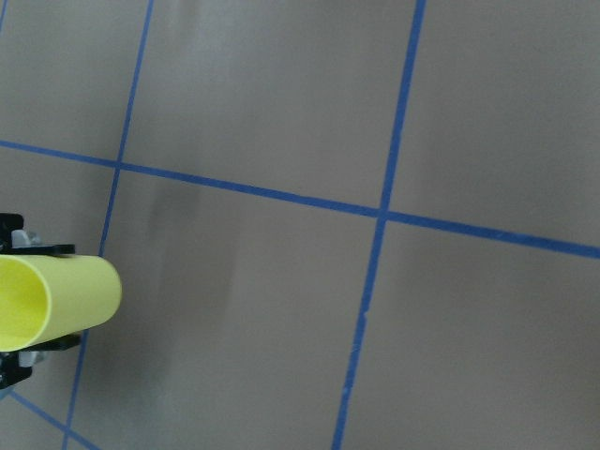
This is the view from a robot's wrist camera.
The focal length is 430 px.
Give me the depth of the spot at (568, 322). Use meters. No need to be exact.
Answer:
0.35
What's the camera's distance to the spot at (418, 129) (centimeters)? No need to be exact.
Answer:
41
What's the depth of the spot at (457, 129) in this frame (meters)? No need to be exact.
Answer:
0.40
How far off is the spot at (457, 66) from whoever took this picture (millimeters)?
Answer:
401
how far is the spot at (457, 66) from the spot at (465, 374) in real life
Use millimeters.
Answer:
280
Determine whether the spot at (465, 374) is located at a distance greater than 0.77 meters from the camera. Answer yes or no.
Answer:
no
